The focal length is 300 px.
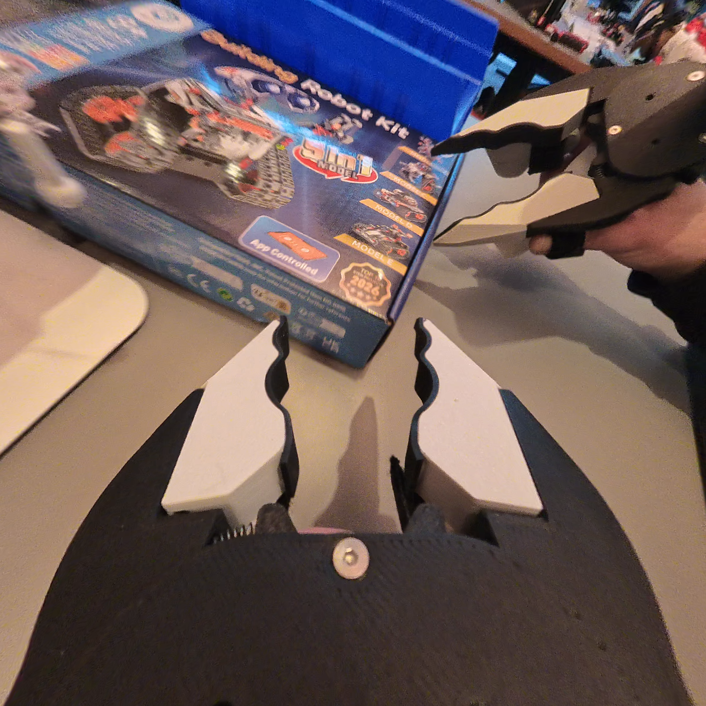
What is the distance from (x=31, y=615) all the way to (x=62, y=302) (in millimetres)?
158

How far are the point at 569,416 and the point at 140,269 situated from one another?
0.34 m

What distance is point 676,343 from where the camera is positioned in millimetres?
320

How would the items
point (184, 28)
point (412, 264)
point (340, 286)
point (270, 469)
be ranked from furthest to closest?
point (184, 28)
point (412, 264)
point (340, 286)
point (270, 469)

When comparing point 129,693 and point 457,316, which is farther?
point 457,316

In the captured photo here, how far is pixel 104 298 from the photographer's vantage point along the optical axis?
0.19m

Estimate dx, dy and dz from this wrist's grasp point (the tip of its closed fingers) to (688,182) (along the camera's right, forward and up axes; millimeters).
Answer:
(191, 17, 81)

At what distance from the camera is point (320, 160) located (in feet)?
0.70

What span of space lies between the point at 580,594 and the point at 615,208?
0.705 feet

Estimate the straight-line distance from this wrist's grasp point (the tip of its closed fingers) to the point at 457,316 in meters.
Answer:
0.14

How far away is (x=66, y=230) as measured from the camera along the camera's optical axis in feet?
0.68

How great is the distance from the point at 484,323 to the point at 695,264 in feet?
0.49

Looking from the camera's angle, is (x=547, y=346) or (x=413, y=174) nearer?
(x=413, y=174)

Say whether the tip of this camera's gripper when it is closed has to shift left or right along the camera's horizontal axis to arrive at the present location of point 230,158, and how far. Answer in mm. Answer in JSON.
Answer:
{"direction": "left", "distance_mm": 79}

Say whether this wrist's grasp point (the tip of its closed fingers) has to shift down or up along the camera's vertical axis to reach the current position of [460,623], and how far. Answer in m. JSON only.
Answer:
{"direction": "down", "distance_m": 0.054}

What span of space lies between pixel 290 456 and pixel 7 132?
0.413 feet

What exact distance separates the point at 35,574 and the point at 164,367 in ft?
0.34

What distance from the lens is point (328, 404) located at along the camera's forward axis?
197mm

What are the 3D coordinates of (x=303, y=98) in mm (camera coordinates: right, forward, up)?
(-41, 247, 212)

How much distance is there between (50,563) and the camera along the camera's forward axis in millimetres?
132

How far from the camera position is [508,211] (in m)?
0.20

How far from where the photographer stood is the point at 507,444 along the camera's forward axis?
0.240 feet

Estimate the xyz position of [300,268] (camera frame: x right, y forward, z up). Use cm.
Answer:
(-2.9, 16.5, 4.7)

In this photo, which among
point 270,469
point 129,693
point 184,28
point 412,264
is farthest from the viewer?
point 184,28

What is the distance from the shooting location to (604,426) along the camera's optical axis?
0.799ft

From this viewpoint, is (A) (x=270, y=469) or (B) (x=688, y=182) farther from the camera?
(B) (x=688, y=182)

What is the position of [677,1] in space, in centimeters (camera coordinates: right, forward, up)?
(118.1, 107.7, 127.7)
